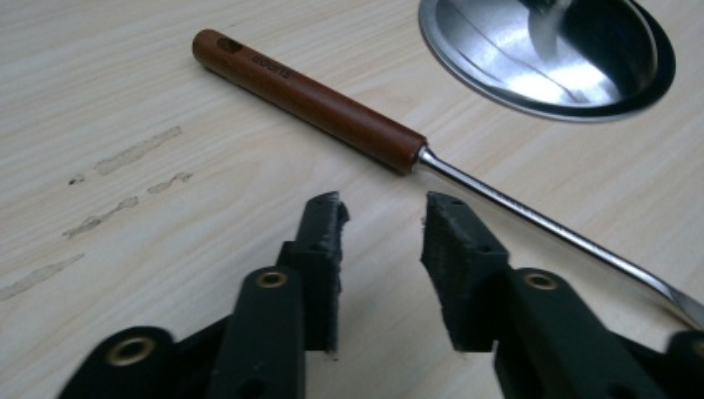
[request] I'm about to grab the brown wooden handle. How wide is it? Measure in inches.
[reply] Approx. 0.7 inches.
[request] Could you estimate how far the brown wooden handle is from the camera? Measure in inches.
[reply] Approx. 6.3 inches.
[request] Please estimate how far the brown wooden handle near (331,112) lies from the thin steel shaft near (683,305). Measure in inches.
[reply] Approx. 6.1 inches.
